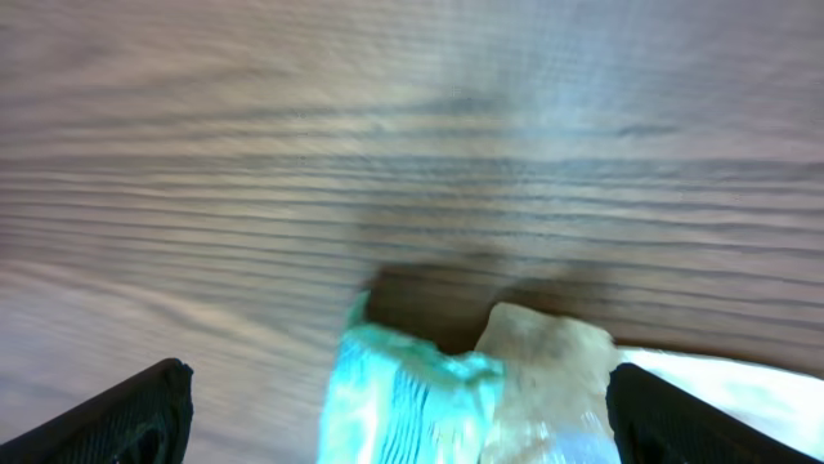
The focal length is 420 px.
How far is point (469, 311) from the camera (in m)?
0.190
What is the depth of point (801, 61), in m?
0.152
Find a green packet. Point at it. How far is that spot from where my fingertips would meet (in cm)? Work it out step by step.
Where the fingertips would meet: at (407, 383), depth ≈ 9.5 cm
Green packet: at (413, 397), depth ≈ 15.5 cm
Ahead = object depth − fingertip depth = 15.5 − 9.5 = 6.0 cm
Right of the fingertips ≈ 0.2 cm
Down from the fingertips ≈ 2.7 cm
Distance = √(ahead² + right² + down²) = √(6.0² + 0.2² + 2.7²) = 6.6 cm
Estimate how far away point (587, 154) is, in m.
0.170
